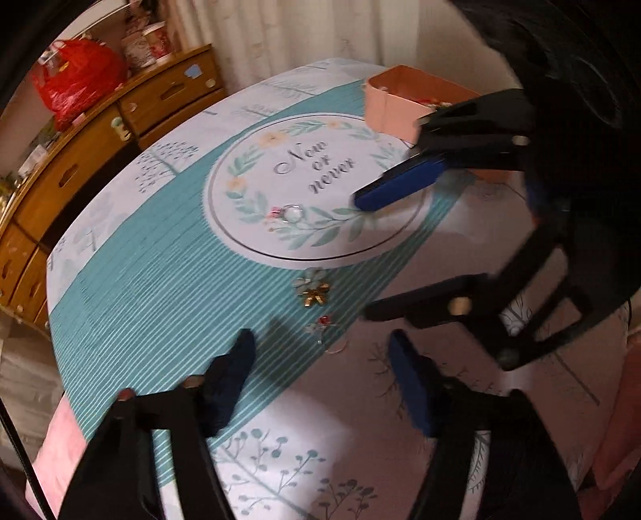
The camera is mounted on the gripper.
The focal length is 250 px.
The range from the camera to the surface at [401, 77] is 244 millimeters.
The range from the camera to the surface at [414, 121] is 188 millimeters.
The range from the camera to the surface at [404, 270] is 152 millimeters.
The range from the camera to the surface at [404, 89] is 259 millimeters.
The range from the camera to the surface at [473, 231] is 162 millimeters.
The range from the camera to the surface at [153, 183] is 216 millimeters.
